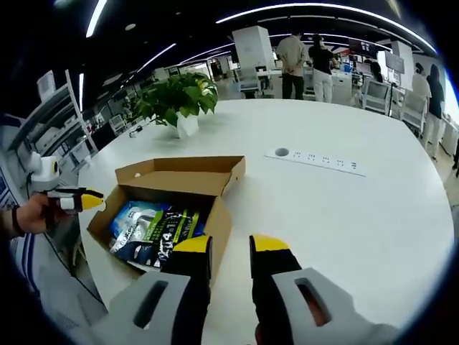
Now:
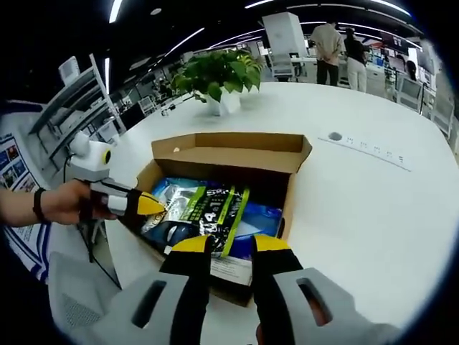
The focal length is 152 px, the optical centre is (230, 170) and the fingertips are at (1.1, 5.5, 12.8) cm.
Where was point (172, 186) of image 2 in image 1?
[134, 208]
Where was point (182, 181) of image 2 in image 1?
[142, 204]
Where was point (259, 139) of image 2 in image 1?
[207, 162]
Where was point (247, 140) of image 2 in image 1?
[197, 164]
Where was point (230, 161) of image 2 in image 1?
[176, 186]
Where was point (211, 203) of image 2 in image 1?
[167, 225]
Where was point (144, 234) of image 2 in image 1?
[115, 253]
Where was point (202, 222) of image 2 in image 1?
[161, 241]
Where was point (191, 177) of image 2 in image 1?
[148, 200]
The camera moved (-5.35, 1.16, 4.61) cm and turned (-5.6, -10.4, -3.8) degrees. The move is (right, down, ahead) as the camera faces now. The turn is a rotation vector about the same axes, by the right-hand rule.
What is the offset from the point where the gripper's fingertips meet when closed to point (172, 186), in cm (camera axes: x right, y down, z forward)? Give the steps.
Same point in image 1: (134, 208)
Lens distortion: too large to triangulate
Estimated depth ≈ 29.7 cm
Right of the camera ≈ -12.0 cm
Down from the camera ≈ 3.3 cm
Offset = (right, down, depth) - fingertips = (-12.0, 3.3, 29.7) - (1.1, 5.5, 12.8) = (-13.1, -2.2, 16.9) cm
Would the fingertips close on that exact spot? no
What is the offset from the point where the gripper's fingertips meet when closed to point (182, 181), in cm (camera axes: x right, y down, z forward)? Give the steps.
Same point in image 1: (142, 204)
Lens distortion: too large to triangulate
Estimated depth ≈ 29.6 cm
Right of the camera ≈ -9.7 cm
Down from the camera ≈ 2.2 cm
Offset = (right, down, depth) - fingertips = (-9.7, 2.2, 29.6) - (1.1, 5.5, 12.8) = (-10.8, -3.3, 16.8) cm
Would the fingertips close on that exact spot? no
